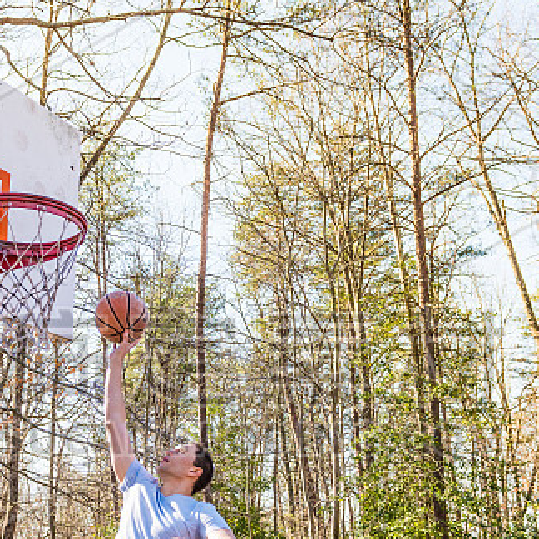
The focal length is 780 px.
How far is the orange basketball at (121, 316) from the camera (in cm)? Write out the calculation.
Edges: (117, 289), (117, 344)
True span ≈ 25.6 cm
Span in the image = 344 - 289 = 55 px
Distance from the camera = focal length × true span / span in the image = 780 × 25.6 / 55 = 363.1 cm
